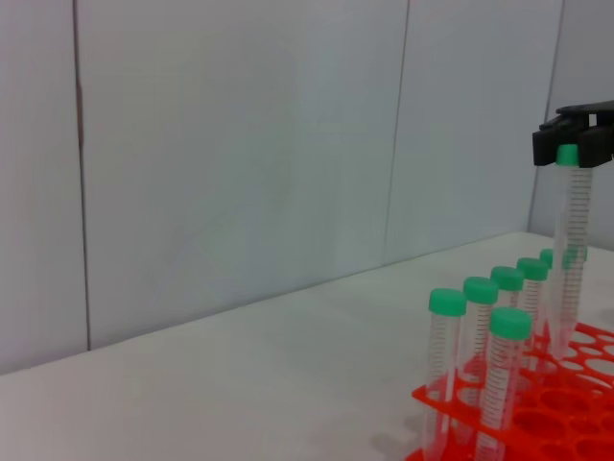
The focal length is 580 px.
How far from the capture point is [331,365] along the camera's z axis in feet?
1.654

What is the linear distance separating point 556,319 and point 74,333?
38.8cm

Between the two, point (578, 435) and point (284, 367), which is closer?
point (578, 435)

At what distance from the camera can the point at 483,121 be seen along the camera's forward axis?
2.774ft

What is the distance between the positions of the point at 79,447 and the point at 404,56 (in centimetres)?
54.1

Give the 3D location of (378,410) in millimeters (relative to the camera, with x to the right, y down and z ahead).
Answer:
(59, 133, 441)

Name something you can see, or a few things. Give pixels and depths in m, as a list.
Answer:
- rack [566, 403]: 0.361 m
- tube [574, 250]: 0.407 m

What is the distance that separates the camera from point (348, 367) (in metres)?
0.502

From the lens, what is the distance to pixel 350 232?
2.341 ft

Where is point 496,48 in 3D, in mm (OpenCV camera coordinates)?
(273, -257, 821)

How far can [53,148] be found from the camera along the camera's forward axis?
459mm

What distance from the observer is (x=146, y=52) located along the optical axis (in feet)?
1.601

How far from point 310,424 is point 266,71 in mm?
334

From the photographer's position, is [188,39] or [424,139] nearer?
[188,39]

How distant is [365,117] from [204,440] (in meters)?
0.419

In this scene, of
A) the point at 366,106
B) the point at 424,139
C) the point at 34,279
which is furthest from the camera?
the point at 424,139

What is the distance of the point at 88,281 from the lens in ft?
1.659

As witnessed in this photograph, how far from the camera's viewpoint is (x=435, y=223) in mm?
830
